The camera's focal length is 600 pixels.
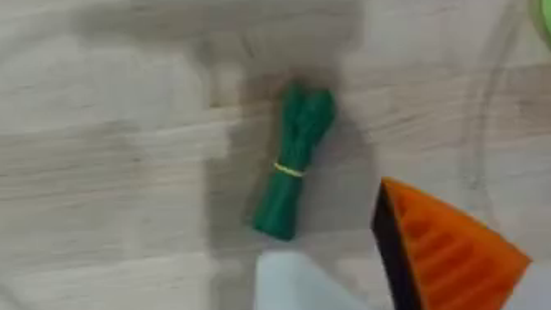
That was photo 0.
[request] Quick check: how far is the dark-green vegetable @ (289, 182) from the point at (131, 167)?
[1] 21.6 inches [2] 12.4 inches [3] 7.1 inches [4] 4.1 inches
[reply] 4
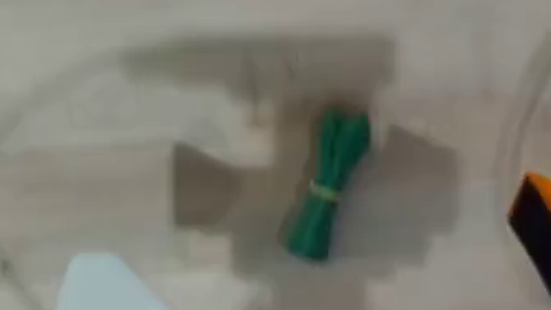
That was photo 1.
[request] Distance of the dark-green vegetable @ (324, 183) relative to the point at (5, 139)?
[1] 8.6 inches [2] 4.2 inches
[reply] 1
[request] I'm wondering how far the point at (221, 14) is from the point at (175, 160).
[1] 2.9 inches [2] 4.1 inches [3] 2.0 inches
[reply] 2
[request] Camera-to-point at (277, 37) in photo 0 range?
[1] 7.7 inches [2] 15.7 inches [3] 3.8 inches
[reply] 2
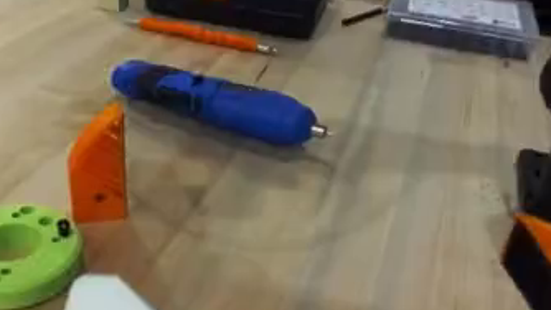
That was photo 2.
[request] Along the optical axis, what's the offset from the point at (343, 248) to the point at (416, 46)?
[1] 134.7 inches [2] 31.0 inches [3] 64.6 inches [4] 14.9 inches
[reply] 4
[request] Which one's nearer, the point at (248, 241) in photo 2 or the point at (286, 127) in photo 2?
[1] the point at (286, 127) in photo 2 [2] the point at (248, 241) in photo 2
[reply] 2
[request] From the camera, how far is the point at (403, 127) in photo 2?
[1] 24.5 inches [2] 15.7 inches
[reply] 1
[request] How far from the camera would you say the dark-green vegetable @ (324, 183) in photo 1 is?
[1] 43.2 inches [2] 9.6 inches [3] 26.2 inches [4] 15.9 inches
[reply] 4
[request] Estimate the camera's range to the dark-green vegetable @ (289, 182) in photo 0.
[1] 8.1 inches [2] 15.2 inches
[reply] 2
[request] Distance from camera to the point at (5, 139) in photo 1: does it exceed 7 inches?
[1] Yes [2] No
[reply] 1
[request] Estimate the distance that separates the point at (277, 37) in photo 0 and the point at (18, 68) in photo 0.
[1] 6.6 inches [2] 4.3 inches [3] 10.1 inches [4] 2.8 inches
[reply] 1
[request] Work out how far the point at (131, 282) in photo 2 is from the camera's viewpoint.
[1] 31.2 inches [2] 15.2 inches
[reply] 2
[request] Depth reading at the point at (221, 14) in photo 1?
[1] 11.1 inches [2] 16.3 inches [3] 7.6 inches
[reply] 2
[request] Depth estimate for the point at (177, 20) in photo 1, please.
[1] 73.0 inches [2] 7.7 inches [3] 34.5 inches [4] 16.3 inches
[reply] 4
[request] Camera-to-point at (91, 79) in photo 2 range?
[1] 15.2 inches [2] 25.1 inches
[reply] 2
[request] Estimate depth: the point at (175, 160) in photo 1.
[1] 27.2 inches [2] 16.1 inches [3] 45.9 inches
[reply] 2
